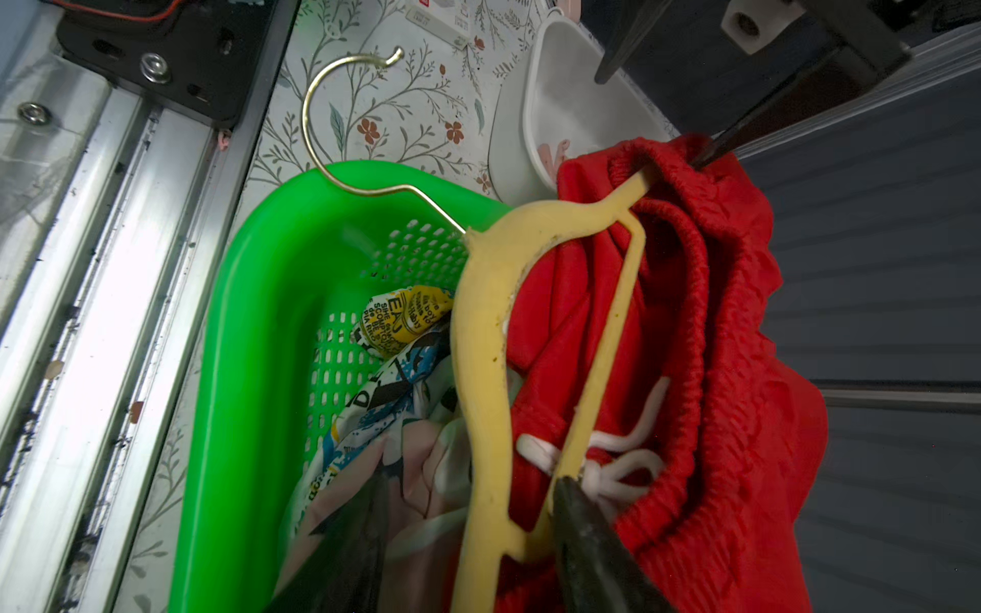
fingertip-to-white drawstring near (627,450) distance (cm): 5.4
